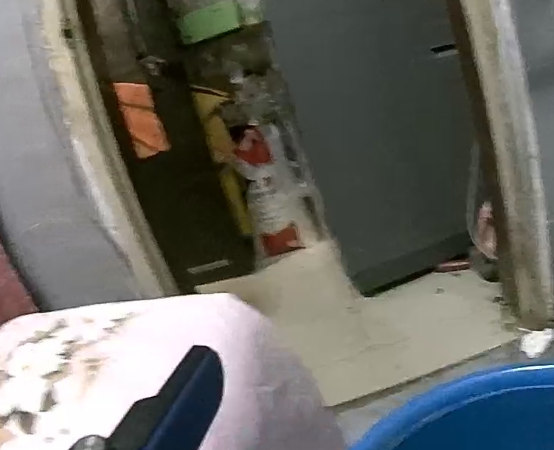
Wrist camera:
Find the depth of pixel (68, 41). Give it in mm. 685 millimetres
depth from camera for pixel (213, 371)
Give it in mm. 111 millimetres
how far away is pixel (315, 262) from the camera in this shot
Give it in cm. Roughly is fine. 157 centimetres
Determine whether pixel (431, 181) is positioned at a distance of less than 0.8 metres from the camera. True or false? False
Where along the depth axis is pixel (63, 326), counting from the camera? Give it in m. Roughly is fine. 0.41 metres
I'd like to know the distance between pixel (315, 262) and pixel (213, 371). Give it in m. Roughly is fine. 1.47 metres
